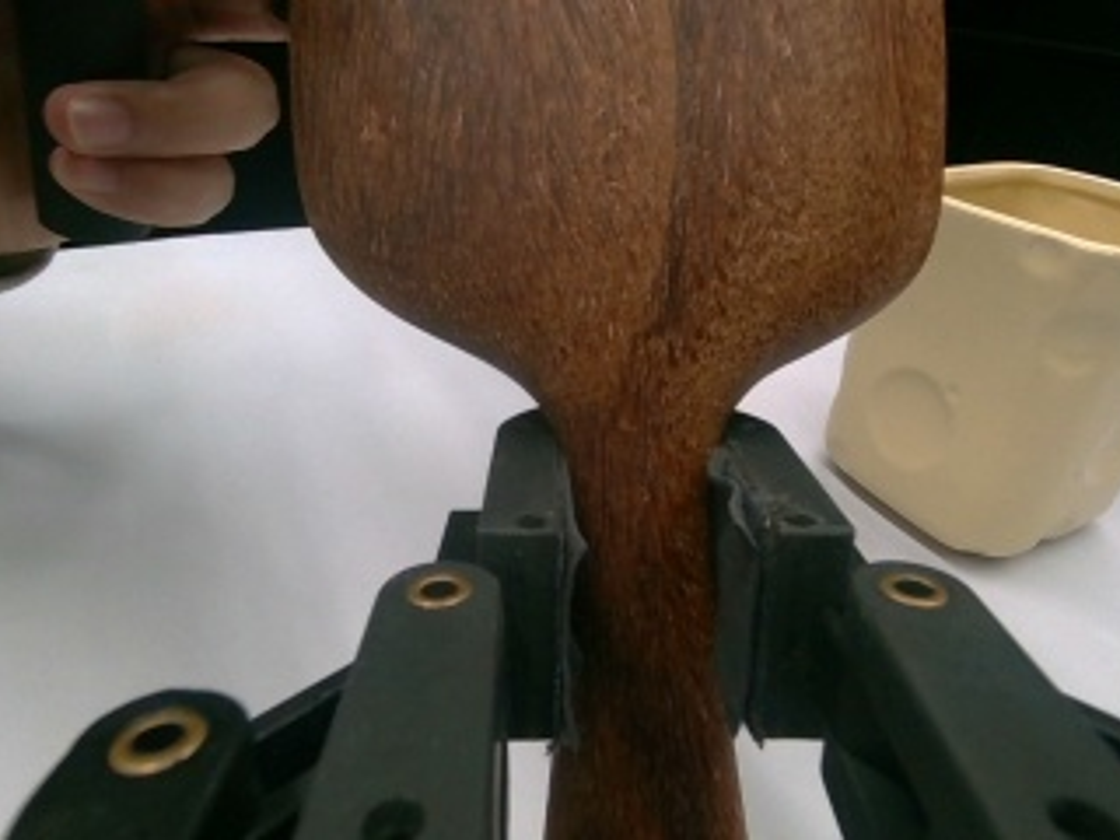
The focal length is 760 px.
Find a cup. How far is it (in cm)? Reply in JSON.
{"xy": [1016, 365], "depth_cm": 21.2}
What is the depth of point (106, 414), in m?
0.294
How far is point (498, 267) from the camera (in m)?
0.085
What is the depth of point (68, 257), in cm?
41.2
